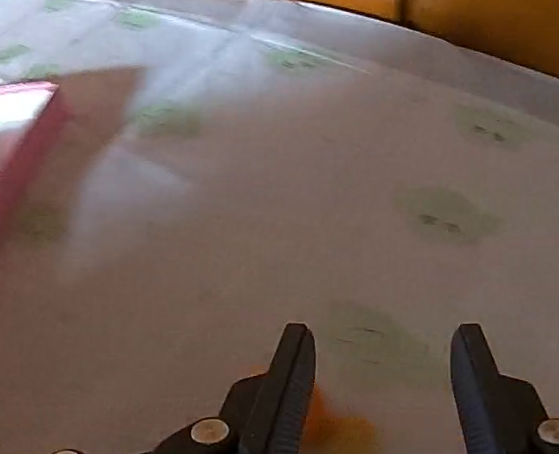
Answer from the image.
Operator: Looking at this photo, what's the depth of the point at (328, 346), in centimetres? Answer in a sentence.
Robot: The range from the camera to the point at (328, 346) is 24.2cm.
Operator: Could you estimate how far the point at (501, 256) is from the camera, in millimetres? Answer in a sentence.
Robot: From the viewpoint of this photo, the point at (501, 256) is 263mm away.
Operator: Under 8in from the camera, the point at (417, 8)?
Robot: Nope.
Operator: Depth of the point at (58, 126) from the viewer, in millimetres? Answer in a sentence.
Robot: In camera coordinates, the point at (58, 126) has a depth of 375mm.
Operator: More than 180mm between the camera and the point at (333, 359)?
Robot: Yep.
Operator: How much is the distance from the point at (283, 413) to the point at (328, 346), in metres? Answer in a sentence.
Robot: The estimated distance from the point at (328, 346) to the point at (283, 413) is 0.159m.
